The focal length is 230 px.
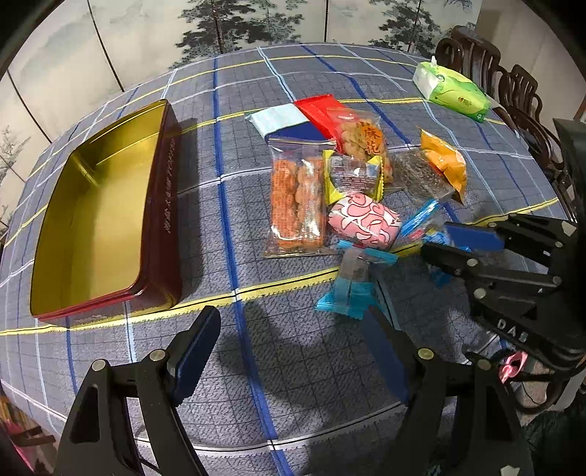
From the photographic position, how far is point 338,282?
13.9 centimetres

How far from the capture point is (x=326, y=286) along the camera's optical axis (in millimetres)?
156

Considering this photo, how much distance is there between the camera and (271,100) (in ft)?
0.83

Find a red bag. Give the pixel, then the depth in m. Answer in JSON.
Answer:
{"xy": [316, 112], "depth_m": 0.220}

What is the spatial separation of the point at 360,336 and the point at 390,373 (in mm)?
73

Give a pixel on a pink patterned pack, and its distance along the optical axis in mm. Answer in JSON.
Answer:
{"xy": [362, 221], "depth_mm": 149}

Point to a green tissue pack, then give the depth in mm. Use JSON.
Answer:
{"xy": [452, 91], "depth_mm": 233}

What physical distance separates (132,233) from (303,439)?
22.3 centimetres

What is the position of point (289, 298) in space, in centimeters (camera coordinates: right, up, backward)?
(-0.2, -3.4, -15.2)

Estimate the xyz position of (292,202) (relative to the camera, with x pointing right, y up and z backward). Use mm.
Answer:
(0, 32, -156)

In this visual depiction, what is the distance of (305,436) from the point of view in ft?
0.35

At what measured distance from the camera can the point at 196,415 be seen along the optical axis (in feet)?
0.37

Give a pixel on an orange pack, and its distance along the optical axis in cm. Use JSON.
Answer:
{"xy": [444, 163], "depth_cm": 16.3}

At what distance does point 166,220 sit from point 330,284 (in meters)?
0.13

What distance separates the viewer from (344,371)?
0.13 m

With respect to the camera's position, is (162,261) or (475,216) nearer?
(162,261)

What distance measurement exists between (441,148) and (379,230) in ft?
0.40

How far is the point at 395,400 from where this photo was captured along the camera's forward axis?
0.12m

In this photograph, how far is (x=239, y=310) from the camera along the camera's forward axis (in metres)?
0.15

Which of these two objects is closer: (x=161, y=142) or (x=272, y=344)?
(x=272, y=344)

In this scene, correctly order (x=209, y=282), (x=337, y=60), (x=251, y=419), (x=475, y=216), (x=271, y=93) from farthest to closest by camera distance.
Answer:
(x=337, y=60)
(x=271, y=93)
(x=475, y=216)
(x=209, y=282)
(x=251, y=419)
